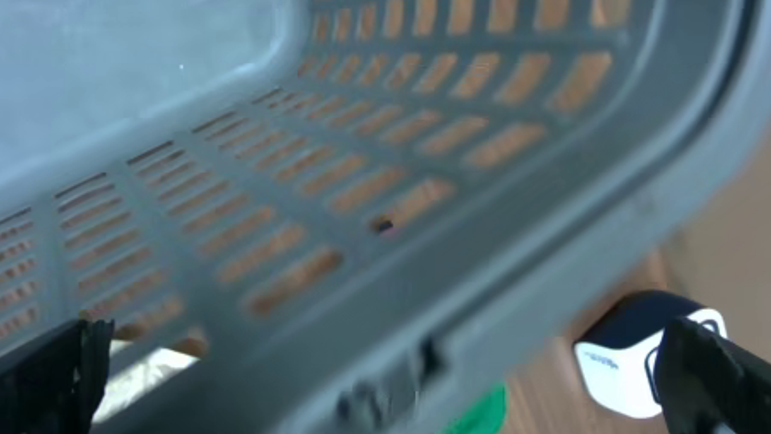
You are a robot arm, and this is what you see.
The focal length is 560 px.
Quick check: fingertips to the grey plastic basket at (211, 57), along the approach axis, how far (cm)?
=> 24.2 cm
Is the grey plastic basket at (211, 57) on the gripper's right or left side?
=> Left
